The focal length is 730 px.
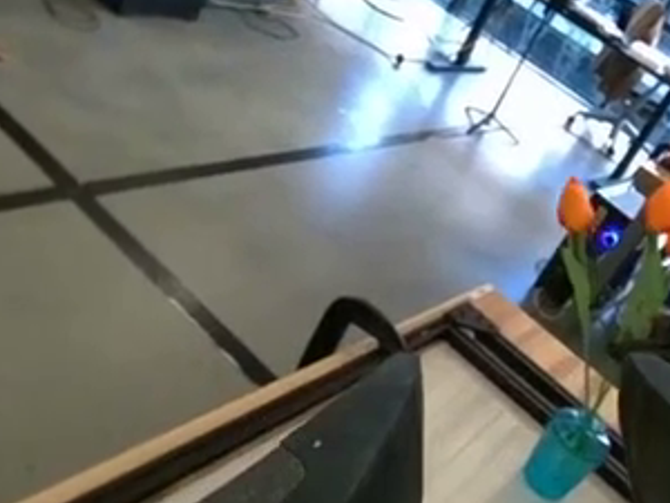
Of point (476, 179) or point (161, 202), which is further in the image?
point (476, 179)

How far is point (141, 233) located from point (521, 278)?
60.45 inches

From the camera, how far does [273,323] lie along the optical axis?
2.170m

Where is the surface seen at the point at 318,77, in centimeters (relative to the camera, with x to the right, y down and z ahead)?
(-7.4, -91.6, 388.6)

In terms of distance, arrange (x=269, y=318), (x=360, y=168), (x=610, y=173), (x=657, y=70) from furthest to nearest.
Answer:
1. (x=610, y=173)
2. (x=657, y=70)
3. (x=360, y=168)
4. (x=269, y=318)

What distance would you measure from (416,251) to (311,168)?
0.574 m

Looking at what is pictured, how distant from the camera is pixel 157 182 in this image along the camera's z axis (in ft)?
8.289

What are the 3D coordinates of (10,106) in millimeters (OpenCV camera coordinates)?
(-1036, -471, 2550)

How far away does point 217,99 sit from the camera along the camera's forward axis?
3.198 meters

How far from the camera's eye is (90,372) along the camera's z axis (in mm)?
1784

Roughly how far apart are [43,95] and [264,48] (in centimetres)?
145.7

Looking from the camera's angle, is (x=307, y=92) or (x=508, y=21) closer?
(x=307, y=92)

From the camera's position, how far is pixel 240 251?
2.389 metres

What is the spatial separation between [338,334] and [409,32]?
15.175 ft

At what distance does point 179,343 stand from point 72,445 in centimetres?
42.4

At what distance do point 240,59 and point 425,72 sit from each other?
1.448 meters

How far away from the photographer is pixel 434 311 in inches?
36.14

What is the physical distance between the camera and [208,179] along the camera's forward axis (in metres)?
2.667

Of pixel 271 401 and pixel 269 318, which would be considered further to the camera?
pixel 269 318

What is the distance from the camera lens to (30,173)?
7.568ft

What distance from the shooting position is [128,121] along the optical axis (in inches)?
109.01

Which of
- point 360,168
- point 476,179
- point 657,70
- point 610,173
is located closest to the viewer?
point 360,168

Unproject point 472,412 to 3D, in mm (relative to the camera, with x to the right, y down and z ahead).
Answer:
(158, 184, 812)
